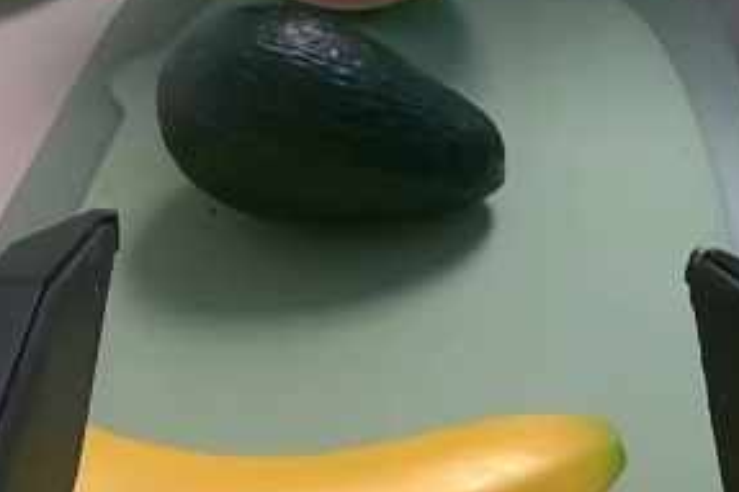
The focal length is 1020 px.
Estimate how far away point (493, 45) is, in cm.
33.0
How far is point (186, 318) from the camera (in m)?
0.248
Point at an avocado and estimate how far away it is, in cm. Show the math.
Position in the image: (294, 117)
Endpoints: (326, 219), (335, 19)
Apparent size = √((335 - 326)² + (219 - 19)²) = 200 px
True size ≈ 4.8 cm
Depth = focal length × true size / apparent size = 1020 × 4.8 / 200 = 24.5 cm
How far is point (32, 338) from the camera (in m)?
0.094
